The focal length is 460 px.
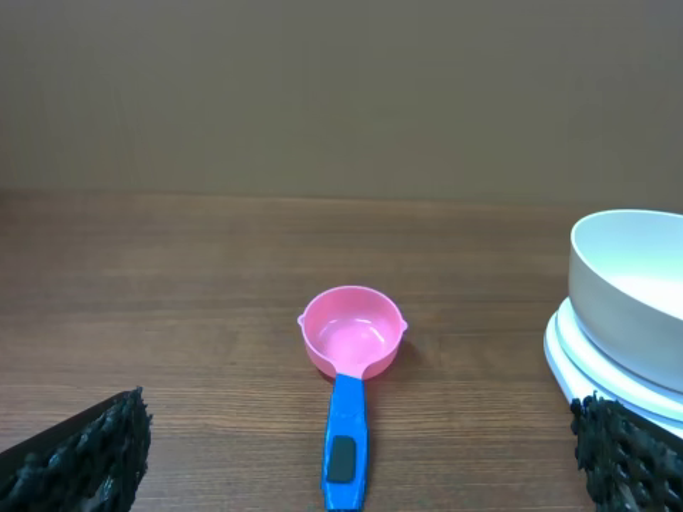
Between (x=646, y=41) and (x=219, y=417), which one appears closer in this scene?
(x=219, y=417)

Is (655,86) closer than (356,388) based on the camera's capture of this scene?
No

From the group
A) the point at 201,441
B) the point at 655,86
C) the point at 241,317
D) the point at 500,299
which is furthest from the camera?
the point at 655,86

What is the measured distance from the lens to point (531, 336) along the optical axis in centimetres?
37.9

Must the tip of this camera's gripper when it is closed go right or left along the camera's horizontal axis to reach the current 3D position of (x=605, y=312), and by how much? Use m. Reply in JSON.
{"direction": "right", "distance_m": 0.160}

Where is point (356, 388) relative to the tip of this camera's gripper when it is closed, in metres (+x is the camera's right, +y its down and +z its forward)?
(0.004, 0.051, 0.200)

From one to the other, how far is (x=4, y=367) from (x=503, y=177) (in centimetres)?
55.7

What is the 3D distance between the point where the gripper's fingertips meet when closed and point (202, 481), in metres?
0.21

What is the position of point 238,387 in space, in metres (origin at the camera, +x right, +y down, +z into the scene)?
(-0.072, 0.092, 0.328)

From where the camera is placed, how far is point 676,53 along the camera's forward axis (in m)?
0.52

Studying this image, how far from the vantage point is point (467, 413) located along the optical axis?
0.31 m

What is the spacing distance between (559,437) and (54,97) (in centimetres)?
63.8

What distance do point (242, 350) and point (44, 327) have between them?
16.2cm

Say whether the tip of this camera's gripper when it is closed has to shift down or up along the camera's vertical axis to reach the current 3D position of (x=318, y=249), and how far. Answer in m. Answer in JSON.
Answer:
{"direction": "up", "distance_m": 0.041}

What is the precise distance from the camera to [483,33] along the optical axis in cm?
52.1

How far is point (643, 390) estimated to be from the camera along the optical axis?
10.81 inches

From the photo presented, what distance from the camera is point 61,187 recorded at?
0.63 metres

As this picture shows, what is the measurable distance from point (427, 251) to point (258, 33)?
1.024 ft

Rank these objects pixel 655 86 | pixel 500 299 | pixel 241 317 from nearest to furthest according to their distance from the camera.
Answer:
pixel 241 317
pixel 500 299
pixel 655 86

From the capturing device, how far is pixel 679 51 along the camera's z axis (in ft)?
1.71

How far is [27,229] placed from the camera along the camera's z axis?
53.0 cm

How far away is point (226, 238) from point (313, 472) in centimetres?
30.8

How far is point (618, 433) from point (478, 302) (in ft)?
1.13

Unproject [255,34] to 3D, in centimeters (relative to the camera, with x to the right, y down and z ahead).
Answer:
(-9.7, -25.1, 53.0)

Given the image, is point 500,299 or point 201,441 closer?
point 201,441

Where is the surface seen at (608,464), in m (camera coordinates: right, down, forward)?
(0.052, 0.041, 0.086)

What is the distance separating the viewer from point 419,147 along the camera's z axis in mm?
589
